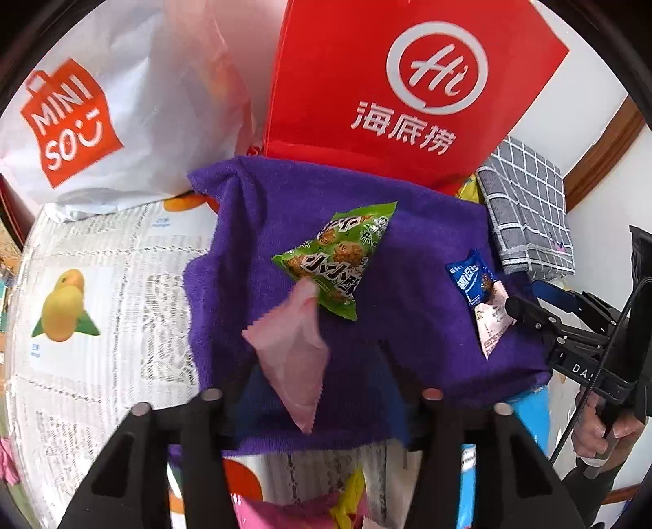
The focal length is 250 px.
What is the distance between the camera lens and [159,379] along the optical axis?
132mm

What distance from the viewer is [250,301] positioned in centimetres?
16.7

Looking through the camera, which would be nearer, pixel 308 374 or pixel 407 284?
pixel 308 374

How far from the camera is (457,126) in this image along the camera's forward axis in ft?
0.539

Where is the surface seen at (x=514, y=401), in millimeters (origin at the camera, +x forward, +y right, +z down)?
(133, 148, 92)

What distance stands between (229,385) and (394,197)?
0.705 ft

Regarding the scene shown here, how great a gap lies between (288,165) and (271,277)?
9.6cm

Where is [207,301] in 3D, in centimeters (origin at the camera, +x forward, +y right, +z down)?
(13.1, -6.5, 1.1)

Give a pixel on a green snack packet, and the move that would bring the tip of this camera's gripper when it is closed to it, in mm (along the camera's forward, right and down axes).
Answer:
[338, 256], offset (21, 10, -51)

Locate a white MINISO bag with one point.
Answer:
[82,121]

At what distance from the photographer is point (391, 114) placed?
16.1cm

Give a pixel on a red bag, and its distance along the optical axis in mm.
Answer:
[407,81], 130 mm

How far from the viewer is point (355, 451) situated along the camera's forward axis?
0.475 ft

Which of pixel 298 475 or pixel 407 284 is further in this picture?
pixel 407 284

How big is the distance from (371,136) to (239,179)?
0.114 m

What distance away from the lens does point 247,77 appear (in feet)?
0.633

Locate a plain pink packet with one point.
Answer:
[289, 349]

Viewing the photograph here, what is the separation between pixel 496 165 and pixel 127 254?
435 mm

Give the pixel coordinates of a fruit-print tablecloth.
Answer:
(102, 285)

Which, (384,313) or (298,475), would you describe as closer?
(298,475)

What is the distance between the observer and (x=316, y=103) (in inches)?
5.94

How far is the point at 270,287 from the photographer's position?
0.583 ft

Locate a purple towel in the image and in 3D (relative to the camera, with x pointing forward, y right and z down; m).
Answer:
(407, 293), at (0.205, 0.073, 0.009)
